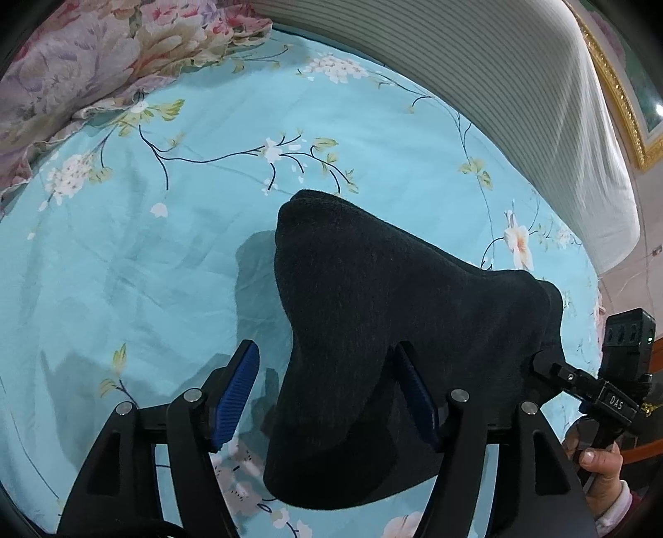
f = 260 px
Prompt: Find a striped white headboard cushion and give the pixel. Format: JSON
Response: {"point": [477, 83]}

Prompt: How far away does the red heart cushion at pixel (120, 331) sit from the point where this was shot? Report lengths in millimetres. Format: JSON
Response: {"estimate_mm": null}

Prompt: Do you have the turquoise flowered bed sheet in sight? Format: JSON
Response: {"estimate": true}

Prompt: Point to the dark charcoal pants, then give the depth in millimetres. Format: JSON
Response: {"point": [373, 315], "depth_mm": 120}

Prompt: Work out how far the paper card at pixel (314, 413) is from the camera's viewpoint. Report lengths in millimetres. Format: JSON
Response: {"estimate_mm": null}

